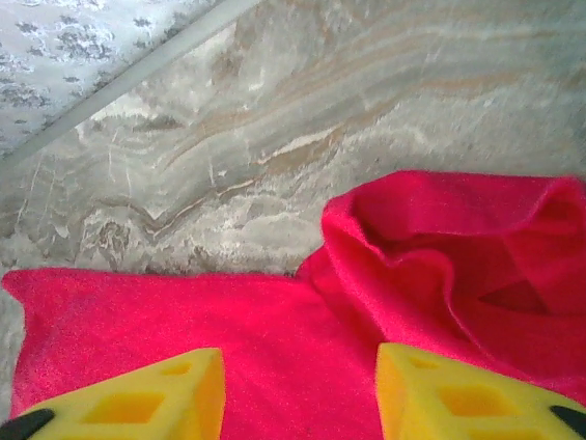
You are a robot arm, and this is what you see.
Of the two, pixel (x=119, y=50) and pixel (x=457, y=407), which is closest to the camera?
pixel (x=457, y=407)
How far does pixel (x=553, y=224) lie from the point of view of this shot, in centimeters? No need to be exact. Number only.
18
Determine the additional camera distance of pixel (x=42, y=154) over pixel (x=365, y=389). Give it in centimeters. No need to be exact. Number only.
23
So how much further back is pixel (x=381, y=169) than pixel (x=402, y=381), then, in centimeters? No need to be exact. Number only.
17
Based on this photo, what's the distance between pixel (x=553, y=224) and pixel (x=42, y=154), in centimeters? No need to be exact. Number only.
51
